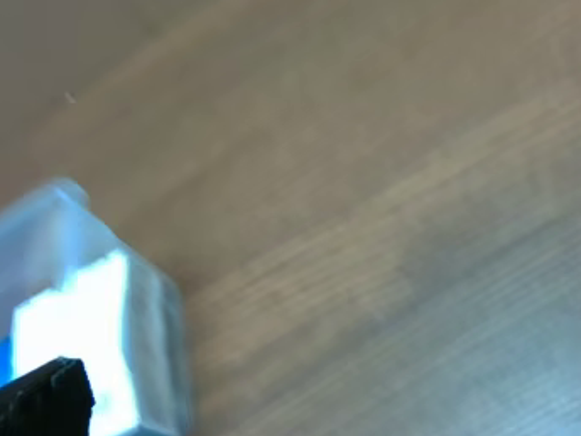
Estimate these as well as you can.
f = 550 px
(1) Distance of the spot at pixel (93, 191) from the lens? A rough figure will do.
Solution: Roughly 0.49 m.
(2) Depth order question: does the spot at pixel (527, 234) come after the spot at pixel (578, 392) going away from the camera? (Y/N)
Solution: Y
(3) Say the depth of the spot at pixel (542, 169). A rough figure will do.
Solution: Close to 0.27 m.
